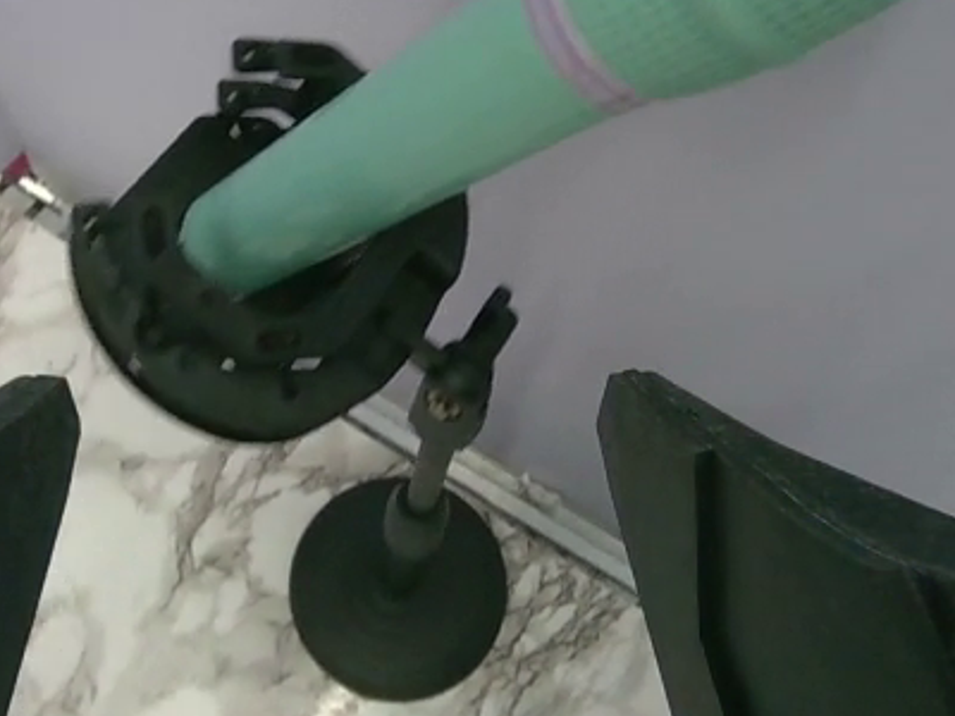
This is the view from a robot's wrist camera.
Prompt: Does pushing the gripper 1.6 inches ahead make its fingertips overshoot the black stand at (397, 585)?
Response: no

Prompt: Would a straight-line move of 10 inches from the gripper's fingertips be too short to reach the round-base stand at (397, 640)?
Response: yes

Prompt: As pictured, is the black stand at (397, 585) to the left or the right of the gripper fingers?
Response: right

